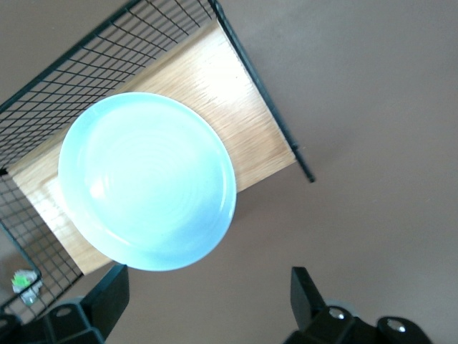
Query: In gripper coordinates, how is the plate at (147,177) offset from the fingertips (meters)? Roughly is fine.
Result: Left 0.08 meters, up 0.04 meters, forward 0.13 meters.
